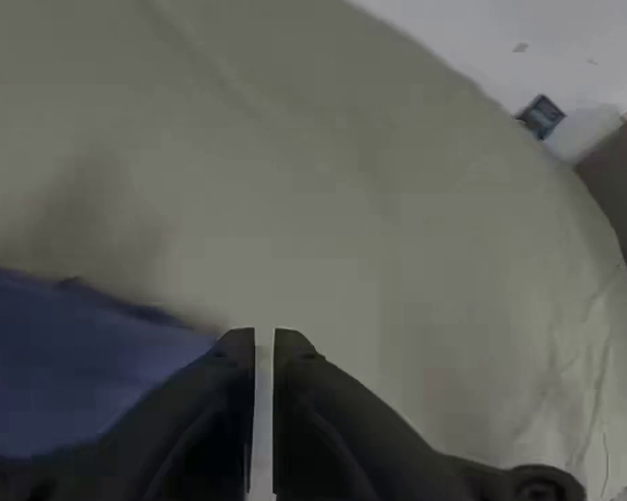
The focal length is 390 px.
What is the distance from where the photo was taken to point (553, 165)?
3.818 ft

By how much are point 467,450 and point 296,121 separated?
0.444 m

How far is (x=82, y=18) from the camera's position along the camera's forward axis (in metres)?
0.348

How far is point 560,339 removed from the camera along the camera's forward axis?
61.3cm

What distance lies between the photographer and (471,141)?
0.809 m

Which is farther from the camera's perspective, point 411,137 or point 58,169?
point 411,137

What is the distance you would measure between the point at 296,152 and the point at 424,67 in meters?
0.688

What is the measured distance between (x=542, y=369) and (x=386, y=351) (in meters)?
0.342

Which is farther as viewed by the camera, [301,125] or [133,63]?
[301,125]

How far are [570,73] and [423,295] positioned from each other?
46.24 inches

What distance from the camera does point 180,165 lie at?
1.134 ft

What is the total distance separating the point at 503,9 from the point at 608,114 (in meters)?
0.704

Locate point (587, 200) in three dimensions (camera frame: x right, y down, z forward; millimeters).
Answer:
(976, -127, 1163)

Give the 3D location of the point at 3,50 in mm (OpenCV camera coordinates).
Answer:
(-321, -194, 272)

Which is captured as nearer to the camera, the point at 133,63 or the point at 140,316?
the point at 140,316

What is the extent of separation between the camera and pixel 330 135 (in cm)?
50.4

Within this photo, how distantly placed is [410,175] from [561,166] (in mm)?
1031

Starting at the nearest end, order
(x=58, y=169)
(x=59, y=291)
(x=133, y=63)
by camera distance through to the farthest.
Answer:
1. (x=59, y=291)
2. (x=58, y=169)
3. (x=133, y=63)

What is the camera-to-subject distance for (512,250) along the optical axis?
2.134 ft

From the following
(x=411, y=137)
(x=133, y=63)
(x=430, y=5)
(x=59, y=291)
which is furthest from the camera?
(x=430, y=5)

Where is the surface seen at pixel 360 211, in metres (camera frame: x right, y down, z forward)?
(0.057, -0.046, 0.460)

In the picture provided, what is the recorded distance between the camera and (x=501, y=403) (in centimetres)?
44.4

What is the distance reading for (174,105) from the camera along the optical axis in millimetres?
373
